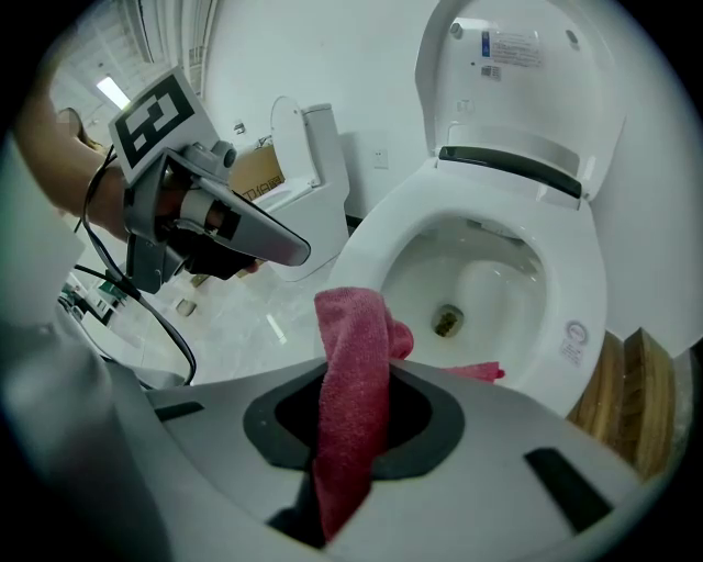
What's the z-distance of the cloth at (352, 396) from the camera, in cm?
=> 6.4 centimetres
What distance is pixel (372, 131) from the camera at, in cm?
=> 58.8 centimetres
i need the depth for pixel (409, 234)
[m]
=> 0.247 metres
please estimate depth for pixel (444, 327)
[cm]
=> 43.3 centimetres
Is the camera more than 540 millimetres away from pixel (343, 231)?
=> yes
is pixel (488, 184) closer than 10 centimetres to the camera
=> no
